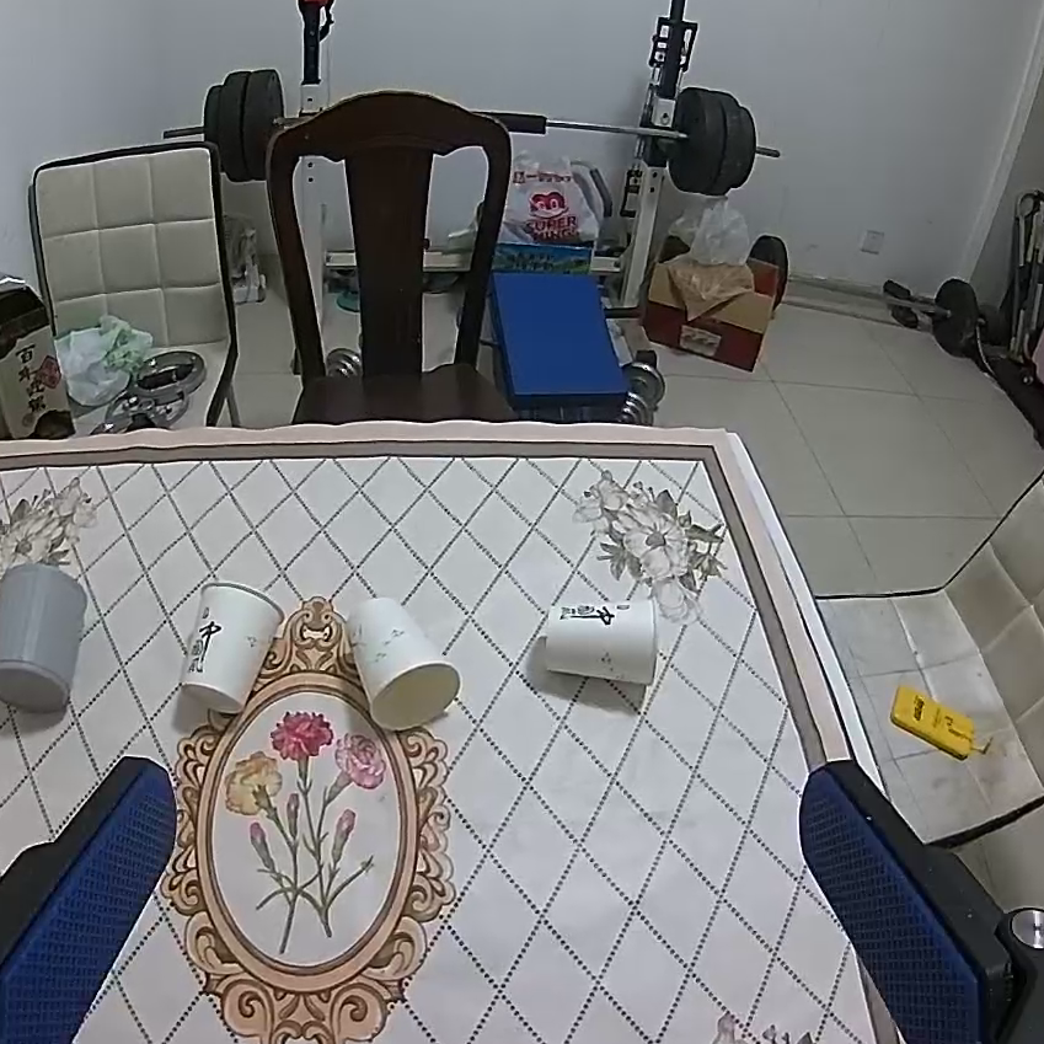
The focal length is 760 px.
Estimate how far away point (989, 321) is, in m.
2.437
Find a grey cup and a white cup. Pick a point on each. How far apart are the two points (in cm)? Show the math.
Grey cup: pixel (37, 609), depth ~ 54.0 cm
White cup: pixel (406, 676), depth ~ 54.1 cm
Difference in the image plane ~ 31.0 cm
Depth difference = 54.1 - 54.0 = 0.1 cm
Total distance = sqrt(difference in the image plane**2 + depth difference**2) = sqrt(31.0**2 + 0.1**2) = 31.0 cm
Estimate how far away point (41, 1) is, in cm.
103.8
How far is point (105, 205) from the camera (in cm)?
123.9
